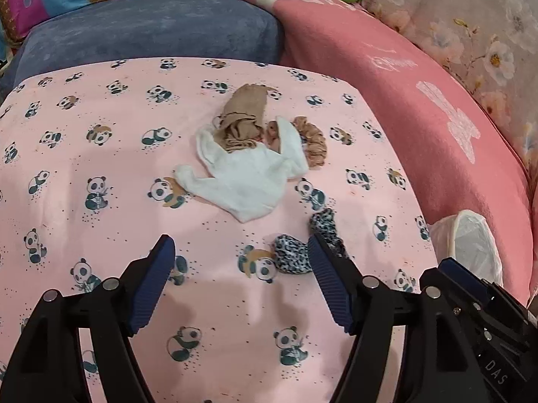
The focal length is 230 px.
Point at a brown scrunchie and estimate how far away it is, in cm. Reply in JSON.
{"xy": [314, 144], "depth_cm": 24.7}
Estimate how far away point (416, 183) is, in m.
0.380
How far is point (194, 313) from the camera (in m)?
0.153
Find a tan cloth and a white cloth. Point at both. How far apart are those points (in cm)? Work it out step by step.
Tan cloth: pixel (242, 117), depth ≈ 21.9 cm
White cloth: pixel (247, 182), depth ≈ 20.5 cm
Gap across the image ≈ 6.2 cm
Depth gap = 21.9 - 20.5 = 1.4 cm
Straight-line distance = √(gap across the image² + depth gap²) = √(6.2² + 1.4²) = 6.4 cm
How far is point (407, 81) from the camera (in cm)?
36.8
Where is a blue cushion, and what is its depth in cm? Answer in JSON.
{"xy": [154, 31], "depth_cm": 40.2}
